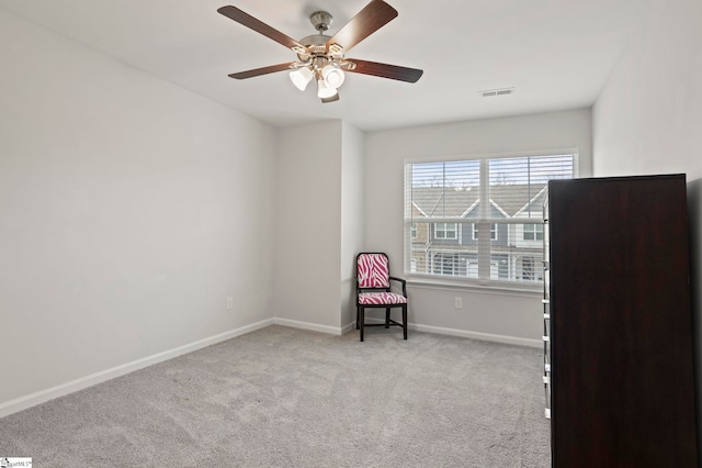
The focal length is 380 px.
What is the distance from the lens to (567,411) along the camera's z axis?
157 centimetres

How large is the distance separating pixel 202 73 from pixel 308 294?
2.65 m

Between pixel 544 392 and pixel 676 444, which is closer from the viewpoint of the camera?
pixel 676 444

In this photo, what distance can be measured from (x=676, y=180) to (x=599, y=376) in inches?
33.2

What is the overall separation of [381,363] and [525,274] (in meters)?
1.90

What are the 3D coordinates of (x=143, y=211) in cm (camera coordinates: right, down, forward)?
(-180, -19, 327)

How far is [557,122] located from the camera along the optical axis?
3.98m

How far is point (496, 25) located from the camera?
240cm

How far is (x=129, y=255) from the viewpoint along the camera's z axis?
316 centimetres

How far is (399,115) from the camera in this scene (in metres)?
4.25

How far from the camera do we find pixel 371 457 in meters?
2.04

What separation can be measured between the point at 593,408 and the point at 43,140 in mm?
3545

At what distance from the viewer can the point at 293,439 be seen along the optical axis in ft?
7.21

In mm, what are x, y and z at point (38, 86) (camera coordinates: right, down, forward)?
(-2123, -1004, 2570)

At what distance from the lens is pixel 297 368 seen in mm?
3312

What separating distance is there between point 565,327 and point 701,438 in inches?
24.1

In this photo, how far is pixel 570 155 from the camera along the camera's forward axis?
3.95 meters

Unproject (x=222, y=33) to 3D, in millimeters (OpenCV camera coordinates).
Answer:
(-867, -1346, 2541)

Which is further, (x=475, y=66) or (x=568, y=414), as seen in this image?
(x=475, y=66)

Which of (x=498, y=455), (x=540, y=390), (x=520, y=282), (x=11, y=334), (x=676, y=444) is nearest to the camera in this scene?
(x=676, y=444)

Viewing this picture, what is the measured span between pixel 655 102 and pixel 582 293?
1.16m

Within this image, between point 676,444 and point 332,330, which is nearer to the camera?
point 676,444

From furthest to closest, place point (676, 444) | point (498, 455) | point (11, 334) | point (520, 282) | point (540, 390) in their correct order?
point (520, 282), point (540, 390), point (11, 334), point (498, 455), point (676, 444)
